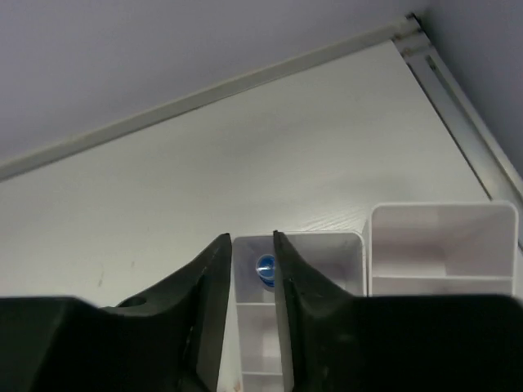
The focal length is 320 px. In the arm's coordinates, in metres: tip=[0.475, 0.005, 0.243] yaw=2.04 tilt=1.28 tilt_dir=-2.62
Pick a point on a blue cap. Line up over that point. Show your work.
Blue cap: pixel (265, 267)
Spot straight below the gripper: (293, 294)
Offset right in the picture ≈ -0.007 m
Offset up in the picture ≈ 0.004 m
Picture right, in the arm's axes = (cos(yaw), sin(yaw)) = (cos(2.04), sin(2.04)) = (-0.452, 0.892)
Picture up, in the arm's axes = (-sin(yaw), cos(yaw)) = (-0.892, -0.452)
Move = offset right × picture right + offset up × picture up = -0.007 × (-0.452, 0.892) + 0.004 × (-0.892, -0.452) = (0.000, -0.008) m
Goal = tip + move = (0.475, 0.005) + (0.000, -0.008) = (0.475, -0.003) m
Distance to move = √(0.000² + (-0.008)²) = 0.008 m
Lined up before moving (within 0.02 m)? 0.008 < 0.02, so yes
